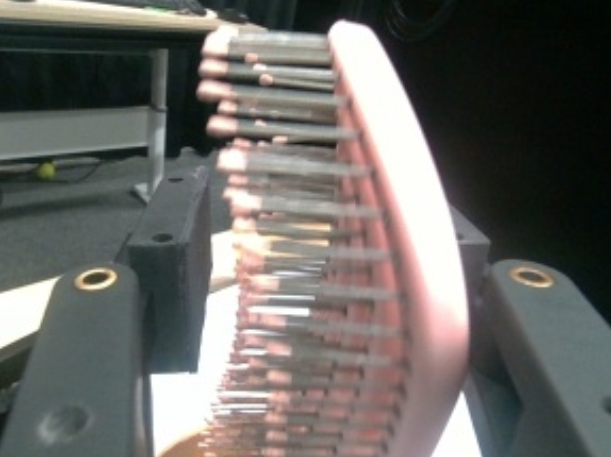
The surface at x=175, y=351 lies at roughly 8 cm from the camera.
The surface at x=9, y=147 lies at roughly 138 cm from the camera.
The surface at x=15, y=79 lies at roughly 141 cm from the camera.
The surface at x=520, y=326 lies at roughly 7 cm from the camera.
The surface at x=539, y=209 lies at roughly 109 cm from the camera.
The surface at x=18, y=35 lies at roughly 81 cm from the camera.
